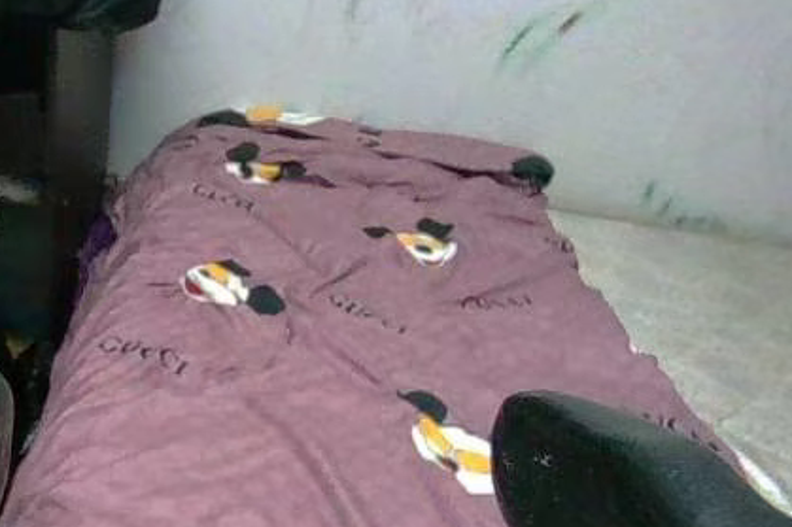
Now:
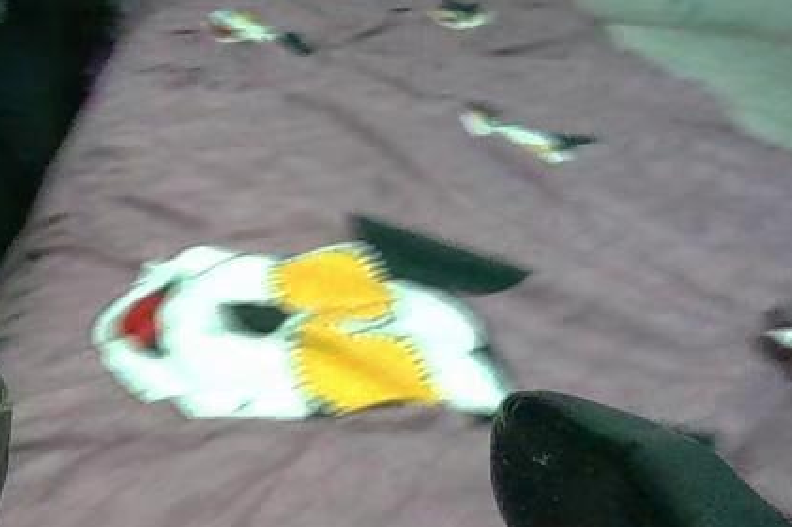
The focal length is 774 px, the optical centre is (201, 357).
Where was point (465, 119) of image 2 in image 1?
[414, 431]
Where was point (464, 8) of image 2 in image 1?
[438, 231]
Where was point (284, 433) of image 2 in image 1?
out of view
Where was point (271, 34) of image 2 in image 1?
[243, 290]
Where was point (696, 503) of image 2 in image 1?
on the gripper
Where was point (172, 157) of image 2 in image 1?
[121, 515]
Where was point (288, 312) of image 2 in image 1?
out of view
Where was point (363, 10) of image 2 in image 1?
[339, 240]
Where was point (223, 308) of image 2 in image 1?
out of view
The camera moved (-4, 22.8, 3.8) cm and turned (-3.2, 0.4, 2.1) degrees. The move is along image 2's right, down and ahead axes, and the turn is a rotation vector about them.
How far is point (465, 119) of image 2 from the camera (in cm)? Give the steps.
In image 1: (414, 431)
Lens distortion: small
Without the rotation = (414, 431) rotated by (3.2, -0.4, -2.1) degrees = (409, 380)
Parallax in y = 380 − 119 = 261 px
Pixels from centre = 380 − 357 = 23 px
Depth = (focal length × move down − pixels from centre × move ahead) ÷ parallax = (774 × 22.8 − 23 × 3.8) ÷ 261 = (17647.2 − 87.4) ÷ 261 = 17559.8 ÷ 261 = 67.3 cm
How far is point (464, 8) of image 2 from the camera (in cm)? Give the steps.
In image 1: (438, 231)
Lens distortion: small
Without the rotation = (438, 231) rotated by (3.2, -0.4, -2.1) degrees = (429, 178)
Parallax in y = 178 − 8 = 170 px
Pixels from centre = 178 − 357 = -179 px
Depth = (focal length × move down − pixels from centre × move ahead) ÷ parallax = (774 × 22.8 − (-179) × 3.8) ÷ 170 = (17647.2 − (-680.2)) ÷ 170 = 18327.4 ÷ 170 = 107.8 cm
